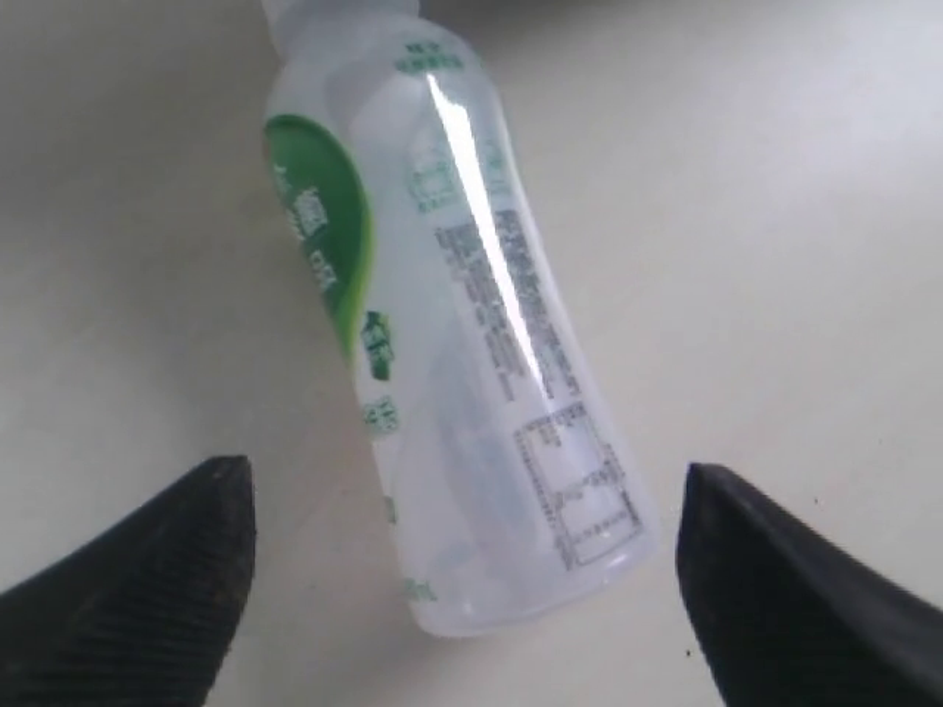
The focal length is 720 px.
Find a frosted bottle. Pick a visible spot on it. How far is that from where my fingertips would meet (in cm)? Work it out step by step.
Where the fingertips would meet: at (478, 514), depth ≈ 12.0 cm
Frosted bottle: at (458, 339), depth ≈ 15.8 cm
Forward = object depth - fingertip depth = 15.8 - 12.0 = 3.8 cm
Right of the fingertips ≈ -0.4 cm
Down from the fingertips ≈ -2.8 cm
Total distance = √(forward² + right² + down²) = √(3.8² + (-0.4)² + (-2.8)²) = 4.7 cm
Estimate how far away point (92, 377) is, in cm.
19.9
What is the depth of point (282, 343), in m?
0.210
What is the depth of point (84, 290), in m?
0.203
